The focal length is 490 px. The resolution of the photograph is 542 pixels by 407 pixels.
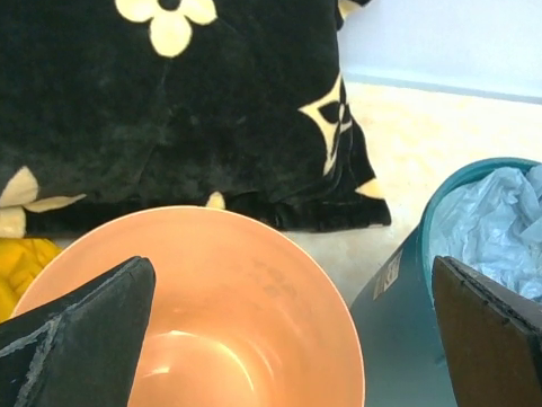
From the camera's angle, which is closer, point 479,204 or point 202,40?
point 479,204

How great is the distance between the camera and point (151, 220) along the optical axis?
0.37 m

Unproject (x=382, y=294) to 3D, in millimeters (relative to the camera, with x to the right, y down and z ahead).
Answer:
(101, 83, 437)

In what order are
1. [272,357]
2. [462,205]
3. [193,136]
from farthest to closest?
[193,136], [272,357], [462,205]

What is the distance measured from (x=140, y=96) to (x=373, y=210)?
37.2cm

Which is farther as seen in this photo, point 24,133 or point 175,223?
point 24,133

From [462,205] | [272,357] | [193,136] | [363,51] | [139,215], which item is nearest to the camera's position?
[139,215]

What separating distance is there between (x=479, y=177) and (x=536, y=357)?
1.206 feet

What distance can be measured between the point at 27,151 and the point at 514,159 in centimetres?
44.5

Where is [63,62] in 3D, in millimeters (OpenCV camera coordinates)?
(-188, -128, 448)

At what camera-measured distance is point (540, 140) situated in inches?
34.71

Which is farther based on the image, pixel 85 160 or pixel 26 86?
pixel 85 160

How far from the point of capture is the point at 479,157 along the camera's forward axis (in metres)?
0.82

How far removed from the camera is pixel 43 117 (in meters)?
0.45

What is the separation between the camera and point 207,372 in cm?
51.5

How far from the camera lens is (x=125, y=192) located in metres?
0.56

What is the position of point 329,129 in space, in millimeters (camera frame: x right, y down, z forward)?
(74, -94, 612)

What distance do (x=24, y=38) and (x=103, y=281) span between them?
39.4 cm

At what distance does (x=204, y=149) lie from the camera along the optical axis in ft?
1.83

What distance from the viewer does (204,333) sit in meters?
0.51

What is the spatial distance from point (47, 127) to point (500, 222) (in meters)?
0.43

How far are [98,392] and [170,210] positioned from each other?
0.855 ft

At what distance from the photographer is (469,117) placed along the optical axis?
2.847ft
